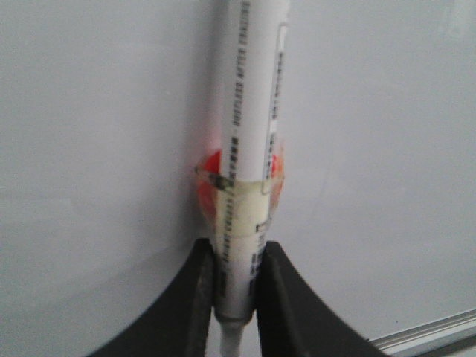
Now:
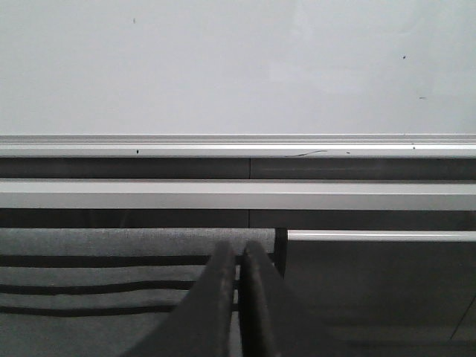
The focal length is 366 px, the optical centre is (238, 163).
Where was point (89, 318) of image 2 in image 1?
out of view
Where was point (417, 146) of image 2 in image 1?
out of view
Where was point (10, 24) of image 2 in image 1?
out of view
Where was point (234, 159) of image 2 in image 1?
out of view
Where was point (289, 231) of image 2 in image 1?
out of view
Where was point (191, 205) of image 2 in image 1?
out of view
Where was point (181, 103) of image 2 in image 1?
out of view
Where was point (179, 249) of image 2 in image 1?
out of view
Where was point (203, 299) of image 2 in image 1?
on the gripper
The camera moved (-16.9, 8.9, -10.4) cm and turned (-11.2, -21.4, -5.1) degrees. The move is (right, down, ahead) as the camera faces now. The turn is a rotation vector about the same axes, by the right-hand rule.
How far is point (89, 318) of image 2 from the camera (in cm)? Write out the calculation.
In image 1: out of view, so can't triangulate
Depth by eye ≈ 43.2 cm
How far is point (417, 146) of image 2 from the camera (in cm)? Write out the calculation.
In image 1: out of view, so can't triangulate
Depth by eye ≈ 29.2 cm
